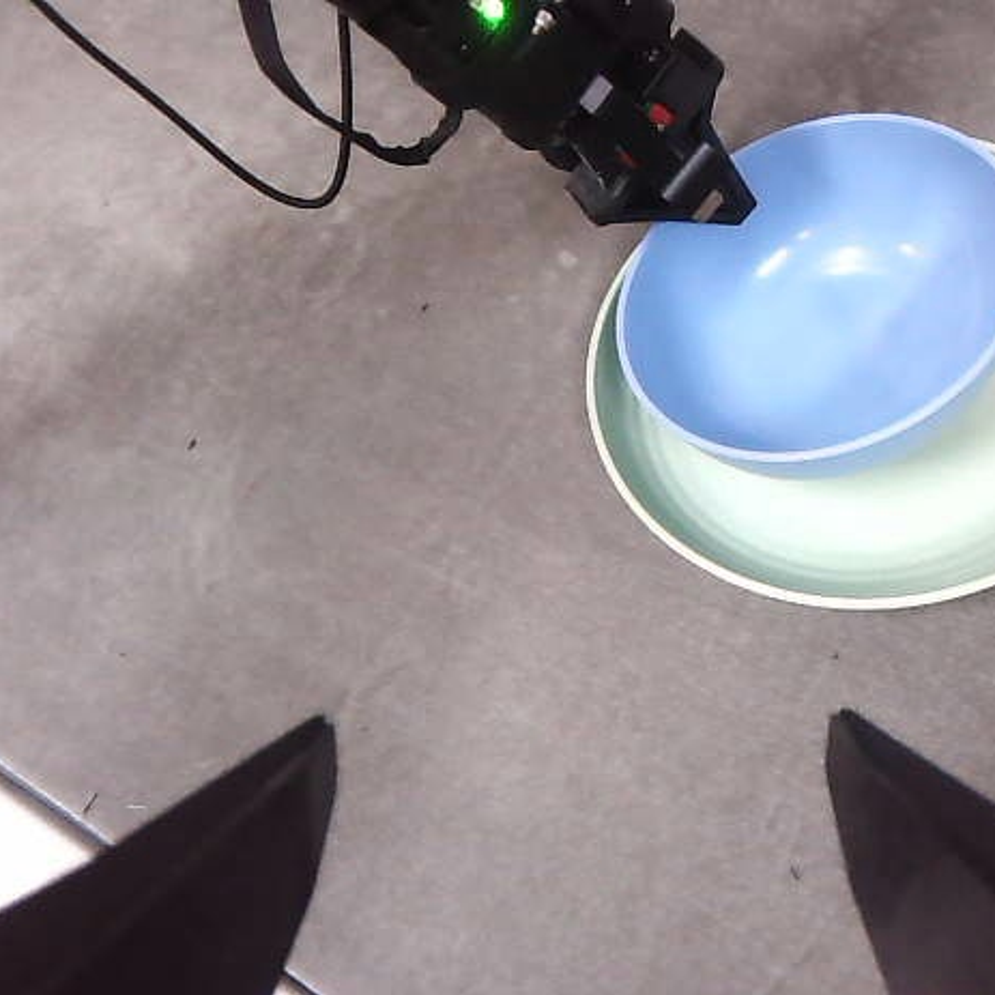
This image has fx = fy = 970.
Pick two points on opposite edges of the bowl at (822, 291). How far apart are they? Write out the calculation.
Real size ≈ 13.7 cm
Edge pixels: (679, 433), (991, 153)
Size in the image = √((991 - 679)² + (433 - 153)²) = 419 px
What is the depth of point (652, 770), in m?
0.33
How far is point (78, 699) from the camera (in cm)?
39.6
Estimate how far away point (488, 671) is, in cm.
35.7
